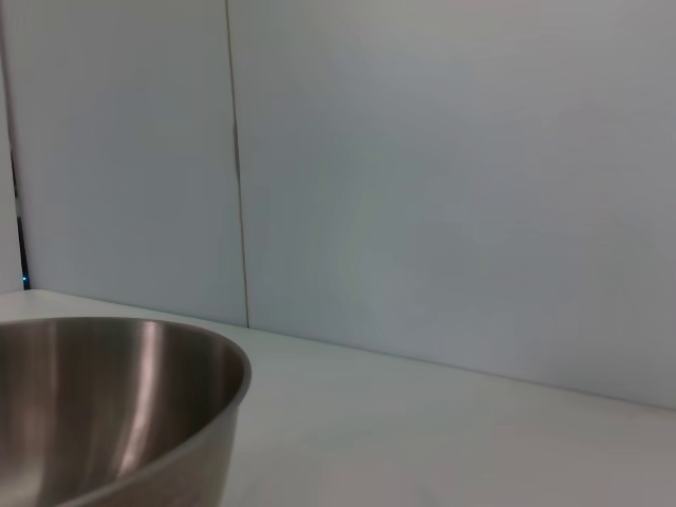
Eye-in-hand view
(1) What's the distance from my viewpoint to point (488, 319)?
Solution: 0.498 m
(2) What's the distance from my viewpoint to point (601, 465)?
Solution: 0.361 m
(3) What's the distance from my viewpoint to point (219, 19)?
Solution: 0.586 m
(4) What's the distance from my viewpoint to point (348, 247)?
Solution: 0.556 m
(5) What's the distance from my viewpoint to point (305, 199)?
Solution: 0.570 m
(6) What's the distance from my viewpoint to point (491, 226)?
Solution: 0.479 m
